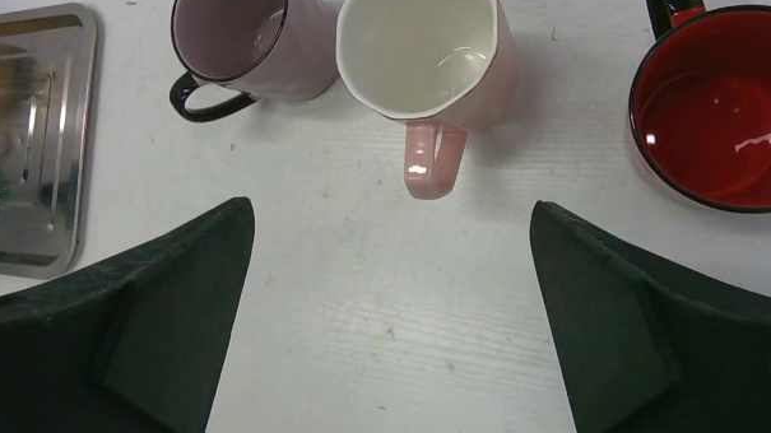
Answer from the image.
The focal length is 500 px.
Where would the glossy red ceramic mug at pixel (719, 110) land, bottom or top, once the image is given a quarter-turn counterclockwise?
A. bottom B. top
B.
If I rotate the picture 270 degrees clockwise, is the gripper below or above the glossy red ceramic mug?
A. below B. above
A.
